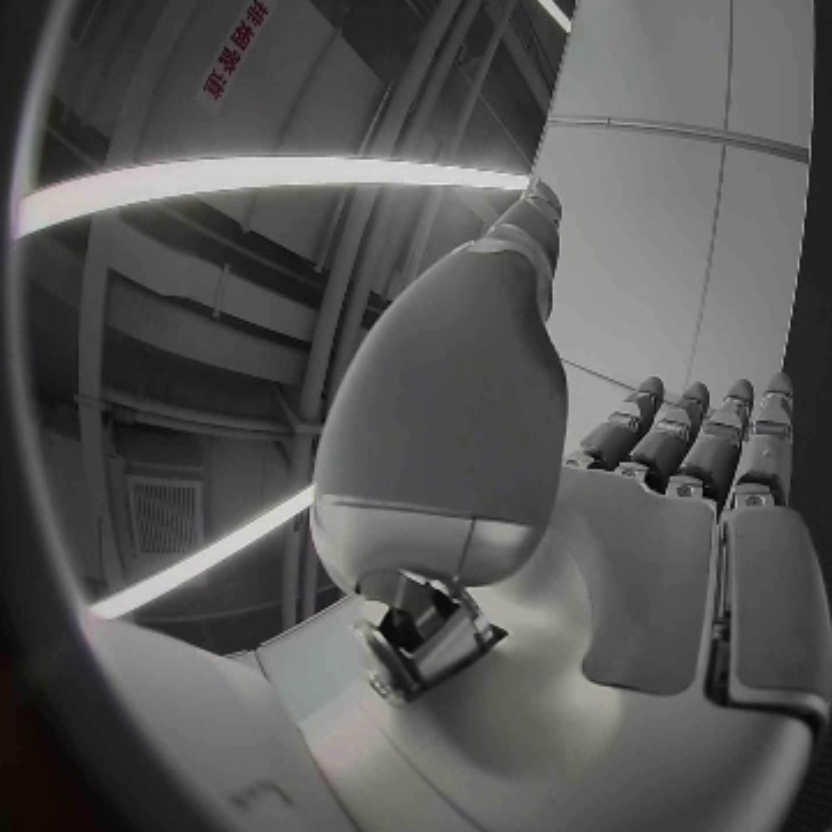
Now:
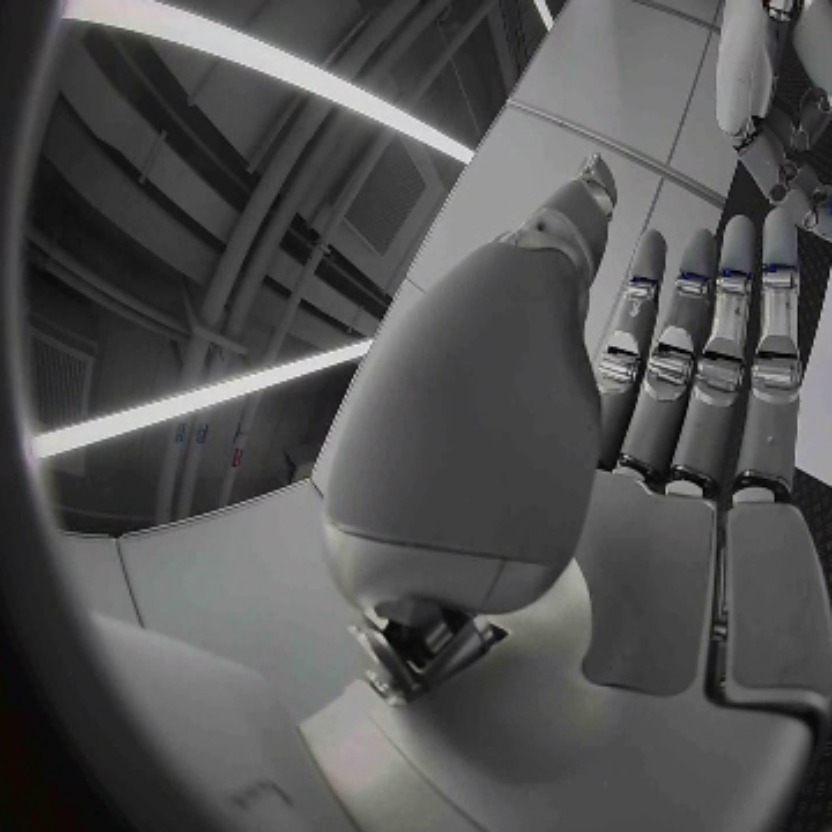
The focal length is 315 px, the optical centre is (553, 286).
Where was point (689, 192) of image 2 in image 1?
[761, 153]
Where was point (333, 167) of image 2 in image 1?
[394, 237]
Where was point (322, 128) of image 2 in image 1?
[375, 208]
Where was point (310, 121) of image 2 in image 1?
[362, 206]
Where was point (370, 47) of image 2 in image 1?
[401, 114]
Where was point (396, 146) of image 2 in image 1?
[449, 199]
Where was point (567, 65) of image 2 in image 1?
[597, 62]
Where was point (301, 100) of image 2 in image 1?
[348, 192]
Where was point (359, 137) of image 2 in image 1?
[411, 203]
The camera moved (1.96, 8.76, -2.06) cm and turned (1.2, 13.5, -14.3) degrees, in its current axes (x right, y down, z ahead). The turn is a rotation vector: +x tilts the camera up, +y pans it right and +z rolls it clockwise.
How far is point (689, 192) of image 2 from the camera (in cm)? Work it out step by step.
In image 1: (761, 153)
Lens distortion: too large to triangulate
Estimated depth ≈ 117.2 cm
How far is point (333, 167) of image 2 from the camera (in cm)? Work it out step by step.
In image 1: (394, 237)
Lens distortion: too large to triangulate
Estimated depth ≈ 187.6 cm
